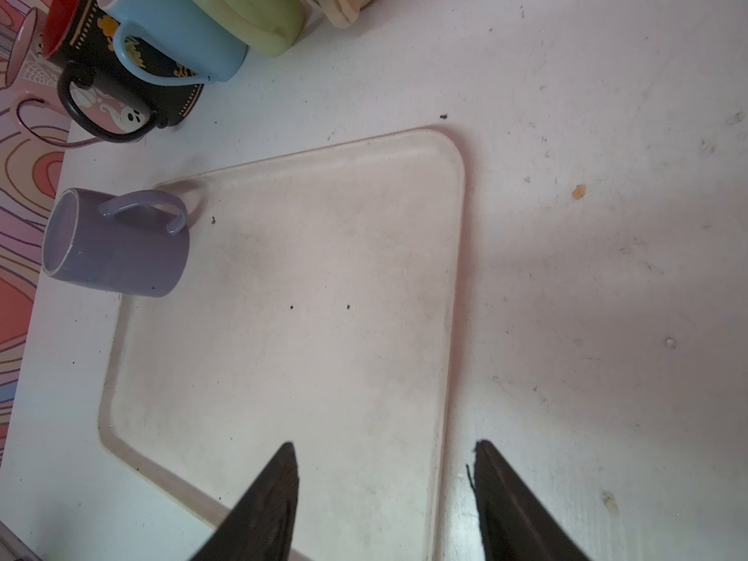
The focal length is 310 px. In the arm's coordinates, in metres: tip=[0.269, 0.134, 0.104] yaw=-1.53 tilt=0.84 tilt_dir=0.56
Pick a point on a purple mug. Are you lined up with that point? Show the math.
Purple mug: at (115, 246)
Going straight down, the gripper lands at: (457, 414)
Error right in the image ≈ -0.276 m
Error up in the image ≈ 0.118 m
Image right, in the arm's axes = (cos(yaw), sin(yaw)) = (cos(-1.53), sin(-1.53)) = (0.041, -0.999)
Image up, in the arm's axes = (-sin(yaw), cos(yaw)) = (0.999, 0.041)
Move = error right × image right + error up × image up = -0.276 × (0.041, -0.999) + 0.118 × (0.999, 0.041) = (0.107, 0.281) m
Goal = tip + move = (0.269, 0.134) + (0.107, 0.281) = (0.376, 0.415) m
Length of the move = √(0.107² + 0.281²) = 0.301 m
Lined up (within 0.02 m)? 0.301 ≥ 0.02, so no
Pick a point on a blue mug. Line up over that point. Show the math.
Blue mug: at (171, 24)
Going straight down, the gripper lands at: (457, 414)
Error right in the image ≈ -0.217 m
Error up in the image ≈ 0.300 m
Image right, in the arm's axes = (cos(yaw), sin(yaw)) = (cos(-1.53), sin(-1.53)) = (0.041, -0.999)
Image up, in the arm's axes = (-sin(yaw), cos(yaw)) = (0.999, 0.041)
Move = error right × image right + error up × image up = -0.217 × (0.041, -0.999) + 0.300 × (0.999, 0.041) = (0.291, 0.229) m
Goal = tip + move = (0.269, 0.134) + (0.291, 0.229) = (0.560, 0.363) m
Length of the move = √(0.291² + 0.229²) = 0.370 m
Lined up to begin with (within 0.02 m)? 0.370 ≥ 0.02, so no
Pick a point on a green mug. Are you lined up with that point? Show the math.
Green mug: at (265, 24)
Going straight down, the gripper lands at: (457, 414)
Error right in the image ≈ -0.138 m
Error up in the image ≈ 0.292 m
Image right, in the arm's axes = (cos(yaw), sin(yaw)) = (cos(-1.53), sin(-1.53)) = (0.041, -0.999)
Image up, in the arm's axes = (-sin(yaw), cos(yaw)) = (0.999, 0.041)
Move = error right × image right + error up × image up = -0.138 × (0.041, -0.999) + 0.292 × (0.999, 0.041) = (0.286, 0.150) m
Goal = tip + move = (0.269, 0.134) + (0.286, 0.150) = (0.555, 0.284) m
Length of the move = √(0.286² + 0.150²) = 0.323 m
Lined up (within 0.02 m)? 0.323 ≥ 0.02, so no
